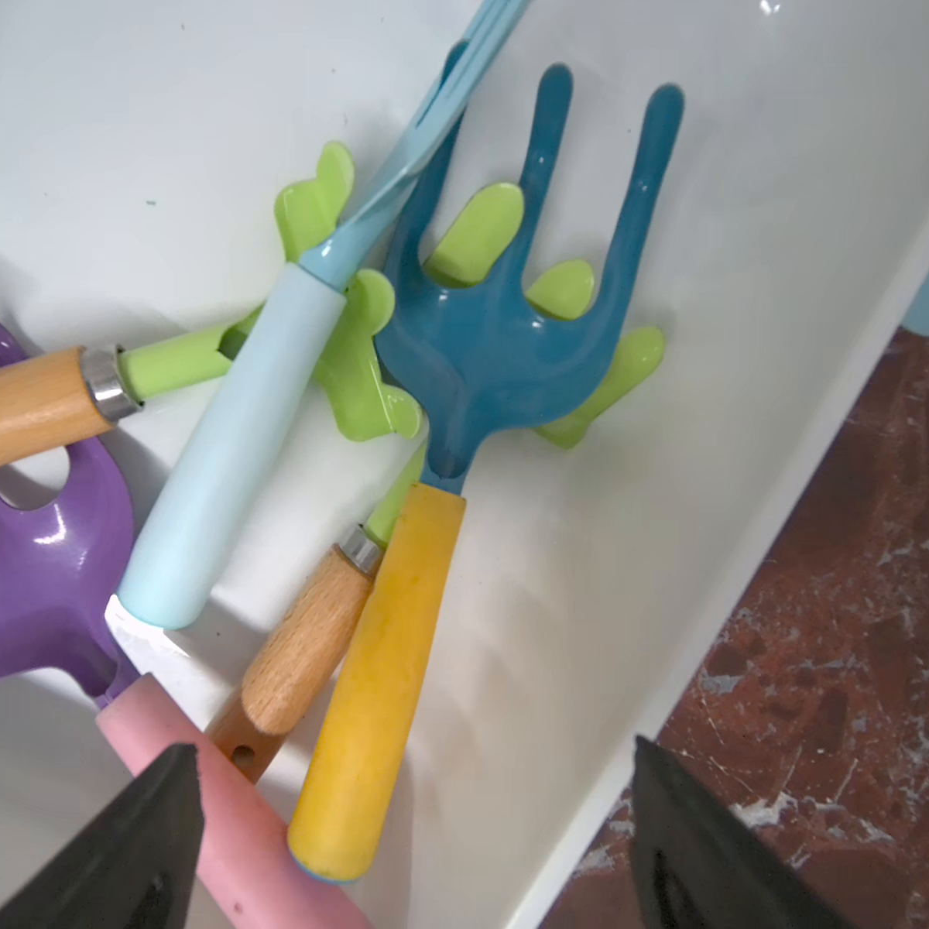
To move the pink handle closer to the middle of the picture, which way would it have to go, right or left?
=> right
If I pad the canvas so the pink handle ends up centred, which side needs the extra padding, right or left?
=> left
